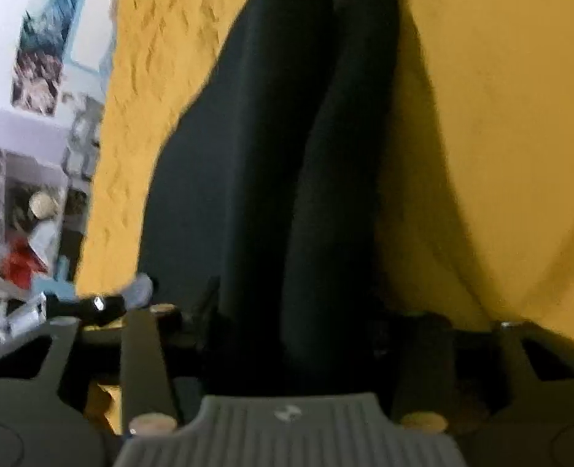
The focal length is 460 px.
Q: Of the spot at (171, 16) and the spot at (480, 26), which lies nearer to the camera?
A: The spot at (480, 26)
Q: Report the depth value at the spot at (91, 129). [metres] A rough figure will do.
A: 2.1 m
Q: Along the viewing direction, how far away is the black pants @ (271, 150)? [metres] A rough figure will do.
A: 0.1 m
Q: How far back from the lens is the bed cover @ (570, 88)? [metres] A rough figure will do.
A: 0.1 m
Q: Compute the depth of the spot at (65, 40) in camera coordinates. [metres] A rough figure will do.
A: 1.9 m
Q: When you look at this photo, can you tell me which of the two, the spot at (80, 179) or the spot at (154, 61), is positioned farther away from the camera that took it?
A: The spot at (80, 179)
Q: How far is the black pants @ (271, 150) away from the spot at (154, 61)? [metres] A rough figure will do.
A: 1.3 m
Q: Between the spot at (91, 129) and the bed cover @ (570, 88), what's the distance? [metres] A rough figure will do.
A: 2.3 m
